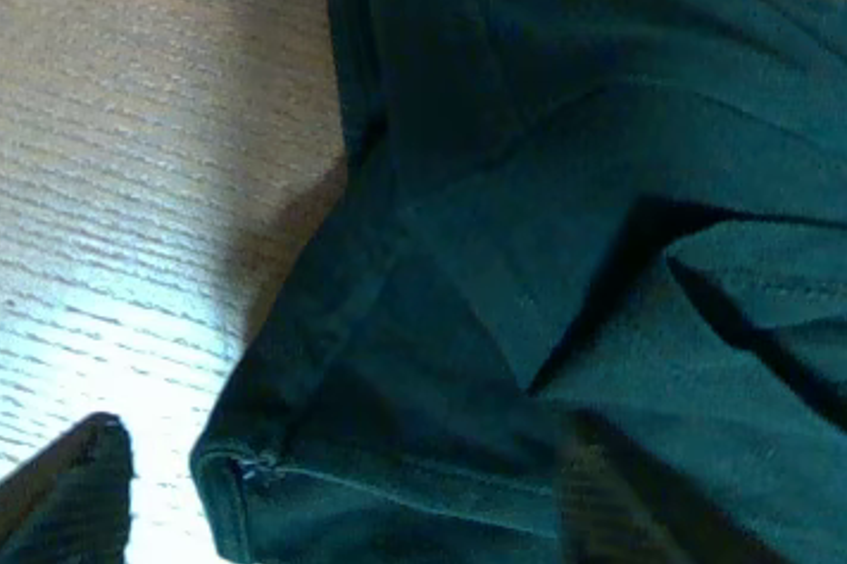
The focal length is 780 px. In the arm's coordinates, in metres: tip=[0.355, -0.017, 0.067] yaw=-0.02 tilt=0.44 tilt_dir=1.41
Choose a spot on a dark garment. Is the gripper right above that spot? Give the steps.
Dark garment: pixel (700, 234)
Where the gripper would land: (303, 328)
Gap right in the picture ~ 0.087 m
Gap up in the picture ~ 0.021 m
Picture right, in the arm's axes = (cos(yaw), sin(yaw)) = (cos(-0.02), sin(-0.02)) = (1.000, -0.020)
Picture up, in the arm's axes = (-sin(yaw), cos(yaw)) = (0.020, 1.000)
Move = gap right * picture right + gap up * picture up = 0.087 * (1.000, -0.020) + 0.021 * (0.020, 1.000) = (0.087, 0.019) m
Target = tip + move = (0.355, -0.017) + (0.087, 0.019) = (0.442, 0.002) m
Distance to move = sqrt(0.087**2 + 0.019**2) = 0.089 m
Lined up (within 0.02 m)? 0.089 >= 0.02, so no
